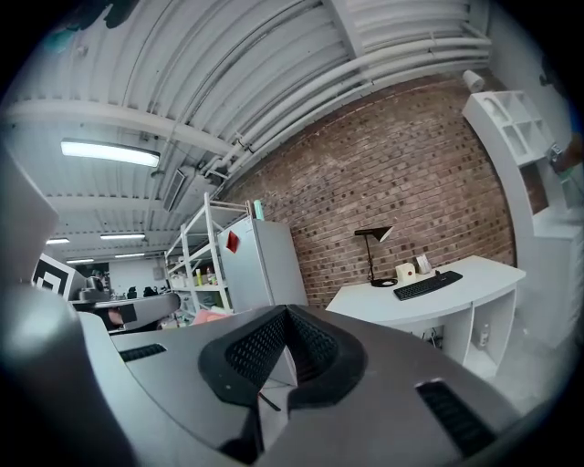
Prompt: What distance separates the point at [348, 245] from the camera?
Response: about 3.8 feet

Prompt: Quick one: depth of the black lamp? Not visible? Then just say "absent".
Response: about 2.9 feet

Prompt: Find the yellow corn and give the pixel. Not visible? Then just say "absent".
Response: absent

